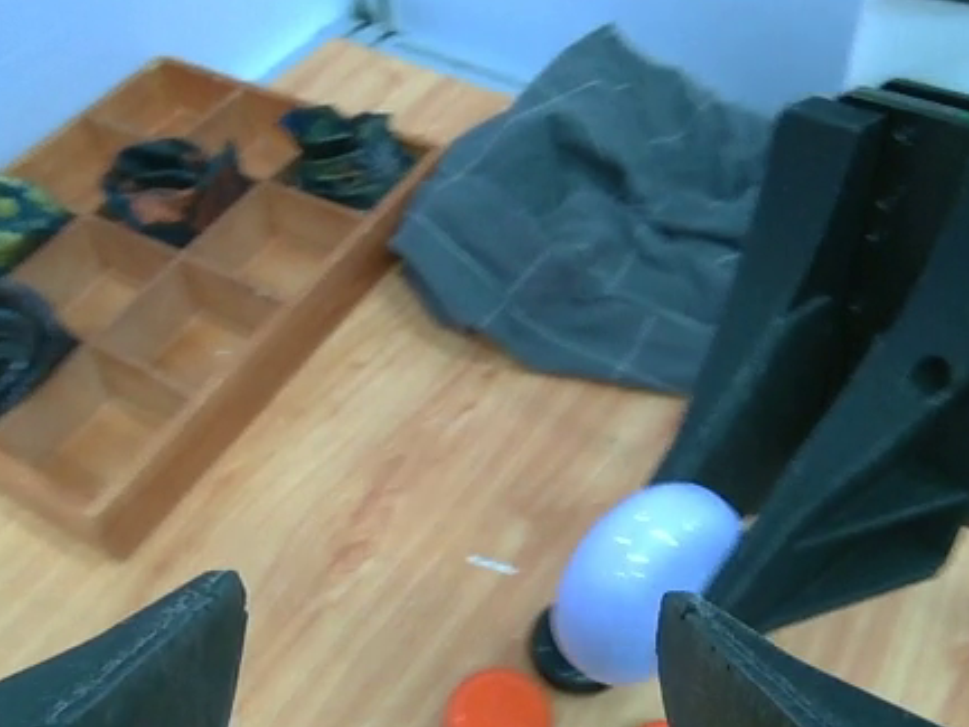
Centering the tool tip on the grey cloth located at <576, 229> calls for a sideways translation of 7.0 centimeters to the right.
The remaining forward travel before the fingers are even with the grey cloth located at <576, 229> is 38.1 centimeters.
